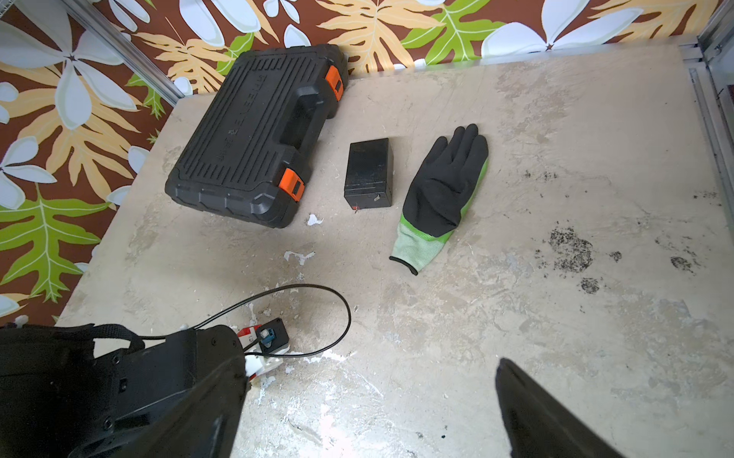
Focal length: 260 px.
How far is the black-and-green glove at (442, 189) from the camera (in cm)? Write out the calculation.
Real size ≈ 24.1 cm
Endpoints: (402, 263), (477, 127)
Size in the image = sqrt((477 - 402)^2 + (263 - 127)^2) = 155 px
Distance = focal length * real size / size in the image = 260 * 24.1 / 155 = 40.4 cm
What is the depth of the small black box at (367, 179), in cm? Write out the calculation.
Real size ≈ 10.6 cm
Endpoints: (367, 208), (369, 140)
Size in the image = sqrt((369 - 367)^2 + (208 - 140)^2) = 68 px
Distance = focal length * real size / size in the image = 260 * 10.6 / 68 = 40.5 cm
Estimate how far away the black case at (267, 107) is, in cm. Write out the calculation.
Real size ≈ 35.8 cm
Endpoints: (223, 215), (292, 47)
Size in the image = sqrt((292 - 223)^2 + (215 - 47)^2) = 182 px
Distance = focal length * real size / size in the image = 260 * 35.8 / 182 = 51.1 cm
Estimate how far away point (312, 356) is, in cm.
37.9
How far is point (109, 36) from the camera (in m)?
0.632
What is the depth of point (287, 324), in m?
0.409
